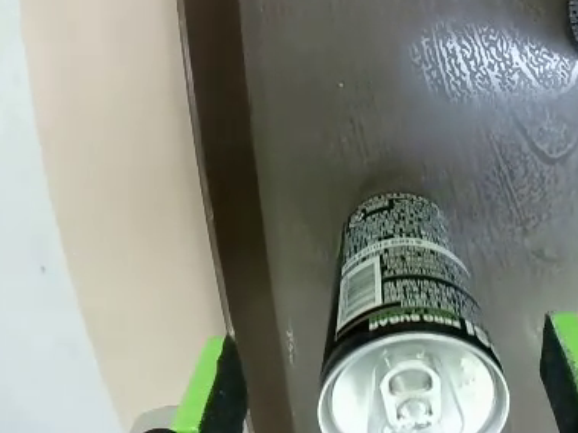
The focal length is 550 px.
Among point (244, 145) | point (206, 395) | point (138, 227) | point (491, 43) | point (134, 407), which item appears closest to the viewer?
point (206, 395)

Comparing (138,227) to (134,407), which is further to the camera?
(134,407)

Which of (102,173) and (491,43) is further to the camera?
(102,173)

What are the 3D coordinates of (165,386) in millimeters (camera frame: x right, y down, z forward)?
(-72, 97, 302)

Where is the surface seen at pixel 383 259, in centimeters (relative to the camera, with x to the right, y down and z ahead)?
(3.0, 1.4, 17.4)

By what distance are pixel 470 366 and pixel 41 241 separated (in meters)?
0.229

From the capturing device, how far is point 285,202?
248 mm

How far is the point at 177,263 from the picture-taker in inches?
10.59

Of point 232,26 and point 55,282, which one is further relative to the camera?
point 55,282

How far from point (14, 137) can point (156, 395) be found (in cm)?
16.3

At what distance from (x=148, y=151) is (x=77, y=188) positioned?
1.76 inches

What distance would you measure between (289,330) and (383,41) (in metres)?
0.147

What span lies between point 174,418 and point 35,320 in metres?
0.229

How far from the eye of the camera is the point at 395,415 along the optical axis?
14.2cm

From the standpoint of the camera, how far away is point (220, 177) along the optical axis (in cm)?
22.8

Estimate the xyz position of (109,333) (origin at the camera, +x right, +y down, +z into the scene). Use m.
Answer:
(-0.101, 0.065, 0.292)

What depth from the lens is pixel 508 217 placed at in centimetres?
23.8

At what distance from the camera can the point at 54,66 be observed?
9.35 inches

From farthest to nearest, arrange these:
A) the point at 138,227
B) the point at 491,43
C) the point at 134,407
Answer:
the point at 134,407
the point at 138,227
the point at 491,43

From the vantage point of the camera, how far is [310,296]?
266mm

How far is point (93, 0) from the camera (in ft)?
0.734

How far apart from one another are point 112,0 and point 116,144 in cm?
6.6

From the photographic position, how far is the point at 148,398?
1.011 feet
